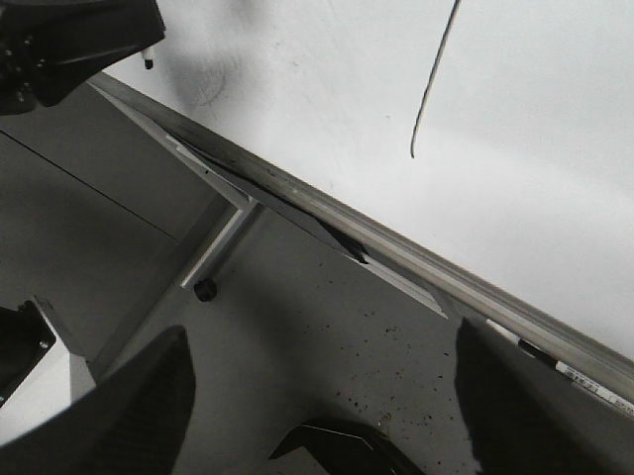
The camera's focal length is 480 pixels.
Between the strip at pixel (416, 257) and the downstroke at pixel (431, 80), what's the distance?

Best guess: 10.3 centimeters.

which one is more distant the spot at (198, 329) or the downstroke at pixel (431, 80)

The more distant is the spot at (198, 329).

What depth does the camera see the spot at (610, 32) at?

Estimated at 18.1 centimeters.

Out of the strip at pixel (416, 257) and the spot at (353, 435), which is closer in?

The strip at pixel (416, 257), by the look of it.

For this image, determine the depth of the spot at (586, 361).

About 23.5 centimeters from the camera.

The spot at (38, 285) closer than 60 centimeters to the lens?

no

